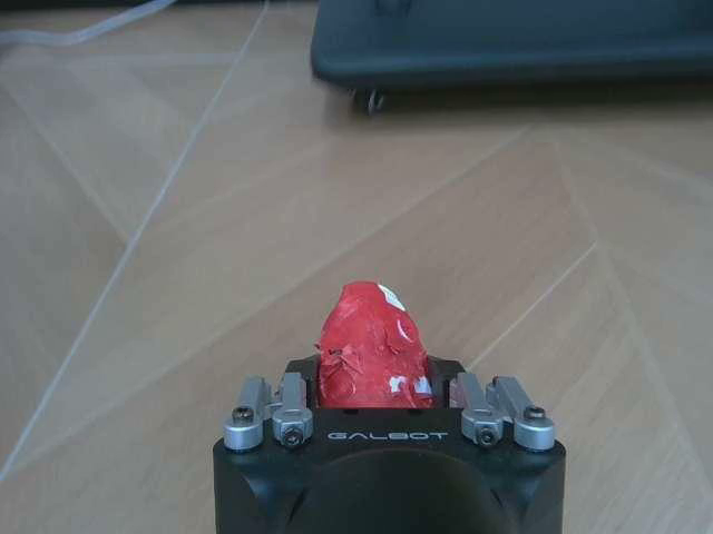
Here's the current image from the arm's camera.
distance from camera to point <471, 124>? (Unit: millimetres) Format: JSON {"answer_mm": 484}
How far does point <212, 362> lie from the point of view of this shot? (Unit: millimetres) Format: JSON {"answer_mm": 301}
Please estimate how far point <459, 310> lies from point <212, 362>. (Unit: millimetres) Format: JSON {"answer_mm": 179}
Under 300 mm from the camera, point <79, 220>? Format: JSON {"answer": false}
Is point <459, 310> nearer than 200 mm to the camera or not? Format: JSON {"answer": false}
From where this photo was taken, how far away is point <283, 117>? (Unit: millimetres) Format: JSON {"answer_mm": 520}
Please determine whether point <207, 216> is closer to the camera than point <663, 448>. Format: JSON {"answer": false}
